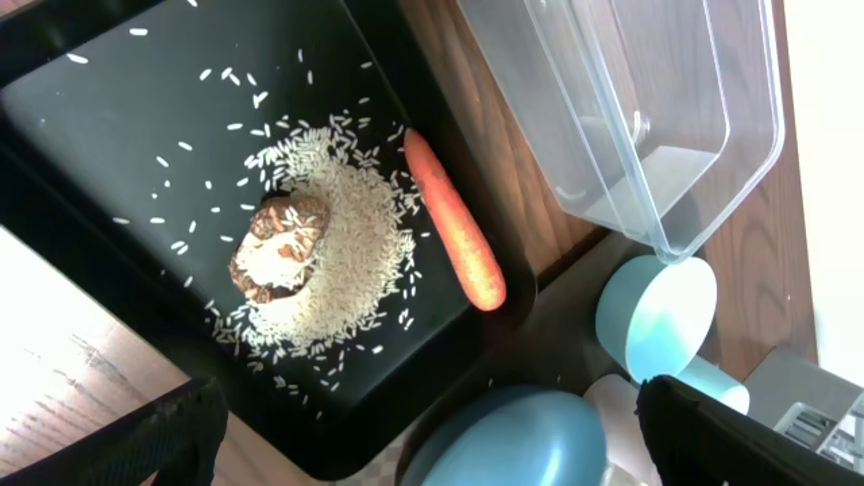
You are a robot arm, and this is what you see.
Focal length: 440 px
How far must the end effector move forward until its tips are level with the black tray at <100, 115>?
Answer:
roughly 0.132 m
how much do i slide the jaws over and up or down so they're lined up on the black tray at <100, 115>
Answer:
left 0.152 m, up 0.038 m
Which way is the carrot at <469, 251> from the fingertips, left or right, and how far?
Answer:
right 0.022 m
0.1 m forward along the gripper axis — would that still leave it short of the carrot at <469, 251>?
Answer:
yes
